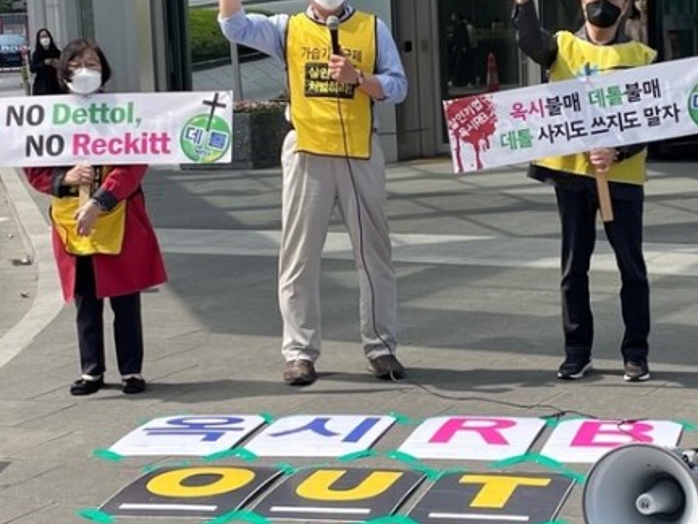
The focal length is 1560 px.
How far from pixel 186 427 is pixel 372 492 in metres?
1.40

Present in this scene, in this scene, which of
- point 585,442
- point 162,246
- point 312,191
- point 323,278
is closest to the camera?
point 585,442

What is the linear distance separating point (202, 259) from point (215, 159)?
14.9ft

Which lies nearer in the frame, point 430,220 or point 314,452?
point 314,452

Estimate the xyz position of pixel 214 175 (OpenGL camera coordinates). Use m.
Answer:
(-1.63, 1.05, -18.98)

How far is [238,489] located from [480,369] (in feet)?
7.25

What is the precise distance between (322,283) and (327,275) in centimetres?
29

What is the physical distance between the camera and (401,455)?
6412 millimetres

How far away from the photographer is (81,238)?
7.78 m

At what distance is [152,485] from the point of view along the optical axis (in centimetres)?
620

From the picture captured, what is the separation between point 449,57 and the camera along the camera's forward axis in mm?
18539

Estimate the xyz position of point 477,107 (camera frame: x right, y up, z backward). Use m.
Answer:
(0.65, 0.78, -7.81)

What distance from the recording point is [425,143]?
18.9m

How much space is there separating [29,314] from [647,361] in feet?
15.4

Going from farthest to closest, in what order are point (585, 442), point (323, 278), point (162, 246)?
point (162, 246), point (323, 278), point (585, 442)

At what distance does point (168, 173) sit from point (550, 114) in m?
12.5

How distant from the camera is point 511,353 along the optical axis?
8343mm

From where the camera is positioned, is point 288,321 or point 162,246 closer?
point 288,321

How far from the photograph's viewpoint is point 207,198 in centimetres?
1679

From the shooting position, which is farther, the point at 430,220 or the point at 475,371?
the point at 430,220

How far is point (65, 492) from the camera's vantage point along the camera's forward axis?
6252 millimetres

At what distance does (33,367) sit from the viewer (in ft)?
29.0

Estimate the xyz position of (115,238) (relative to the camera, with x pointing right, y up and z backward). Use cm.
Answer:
(-114, 12, -777)
